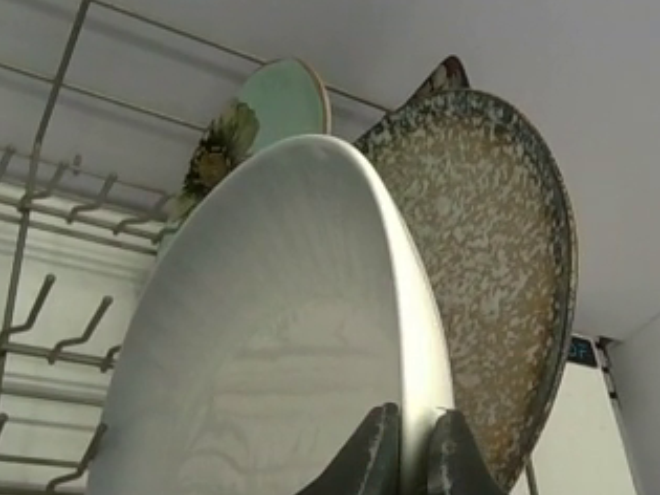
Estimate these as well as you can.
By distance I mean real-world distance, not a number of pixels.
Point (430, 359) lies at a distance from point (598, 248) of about 595 mm.
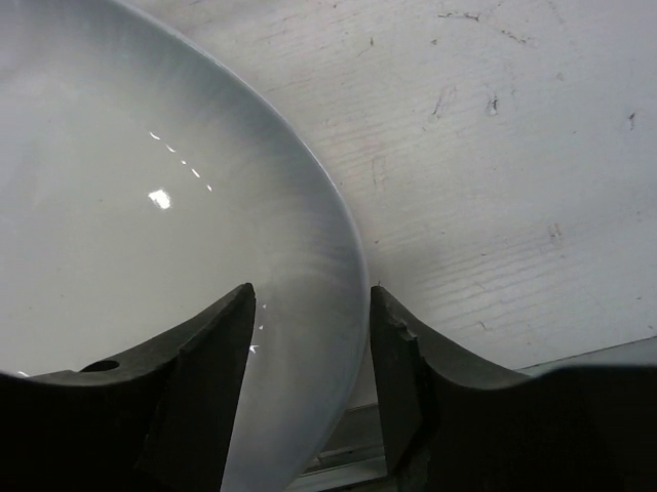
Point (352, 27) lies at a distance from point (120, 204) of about 119 mm.
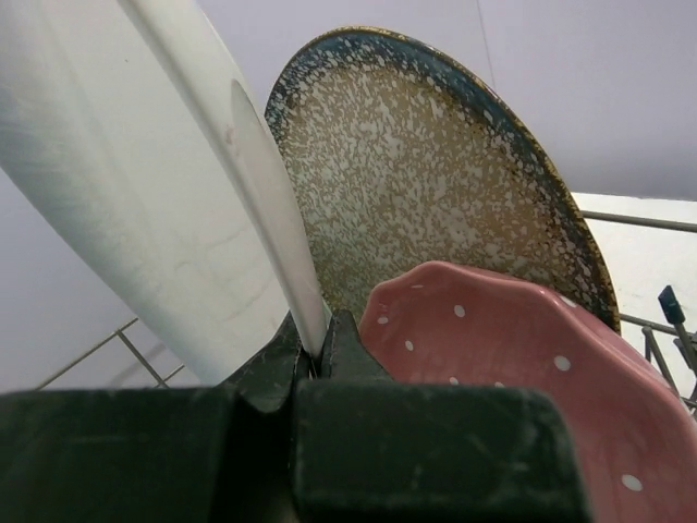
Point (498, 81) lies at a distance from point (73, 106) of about 592 mm.
